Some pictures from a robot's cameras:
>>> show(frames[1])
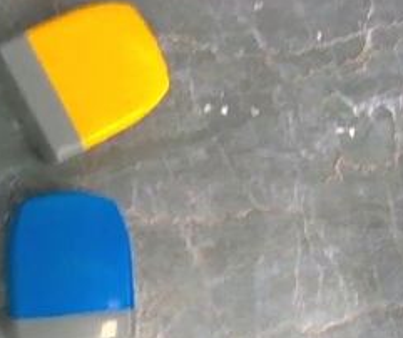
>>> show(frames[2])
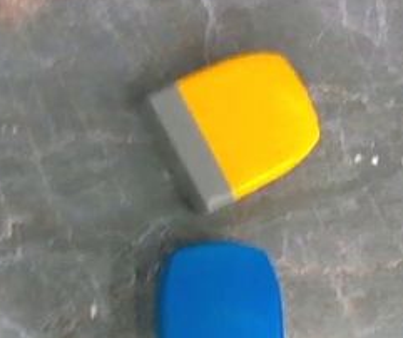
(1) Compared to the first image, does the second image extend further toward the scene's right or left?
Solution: Left.
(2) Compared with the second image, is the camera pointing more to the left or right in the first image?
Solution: Right.
